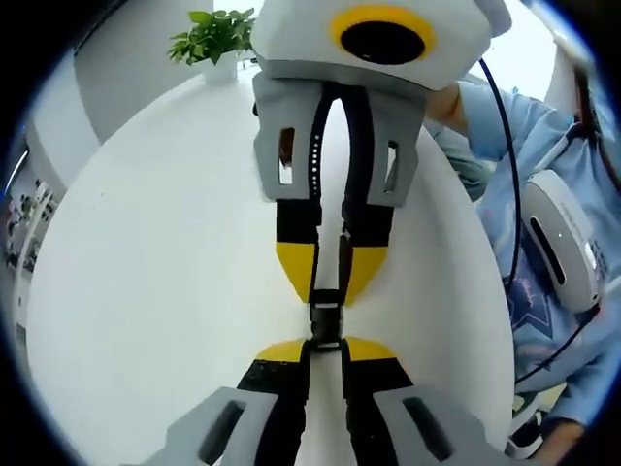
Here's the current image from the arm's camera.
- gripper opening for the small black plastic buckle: 2.0 centimetres
